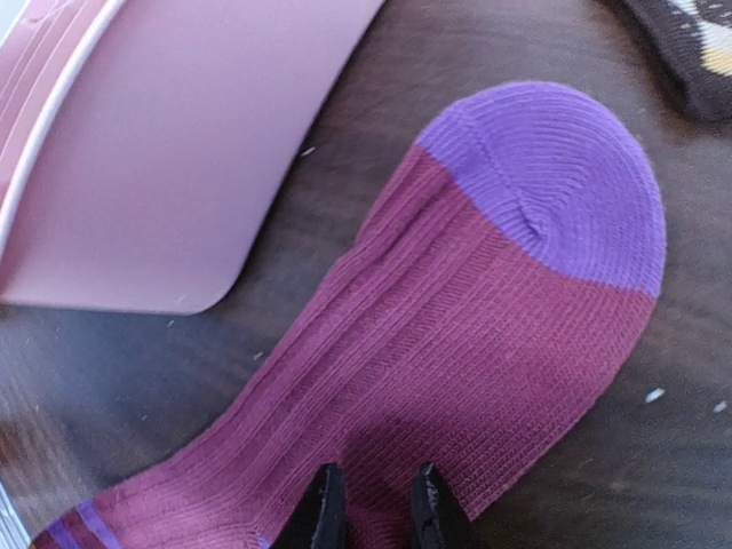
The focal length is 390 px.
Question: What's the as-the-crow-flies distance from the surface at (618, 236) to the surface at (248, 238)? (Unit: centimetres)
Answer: Close to 10.8 centimetres.

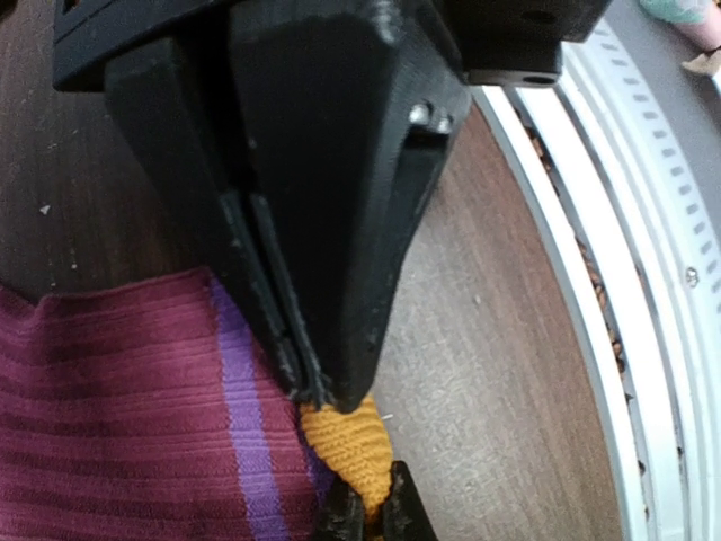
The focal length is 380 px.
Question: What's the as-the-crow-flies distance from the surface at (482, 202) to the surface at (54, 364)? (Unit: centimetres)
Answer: Close to 14.3 centimetres.

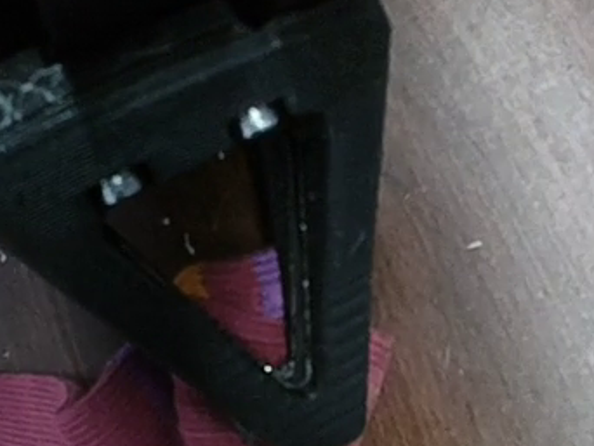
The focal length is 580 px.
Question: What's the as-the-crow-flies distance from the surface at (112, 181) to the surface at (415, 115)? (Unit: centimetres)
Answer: Close to 7.9 centimetres.

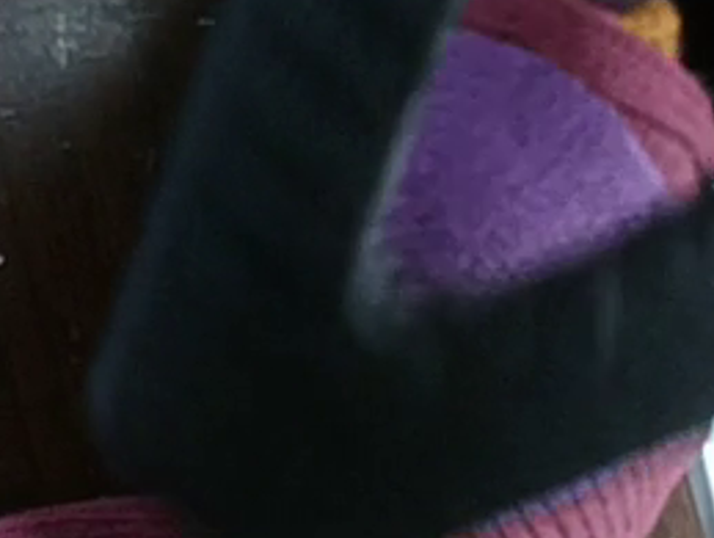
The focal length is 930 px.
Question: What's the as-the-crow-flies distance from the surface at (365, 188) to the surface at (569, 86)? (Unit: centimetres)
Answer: Close to 3.3 centimetres.

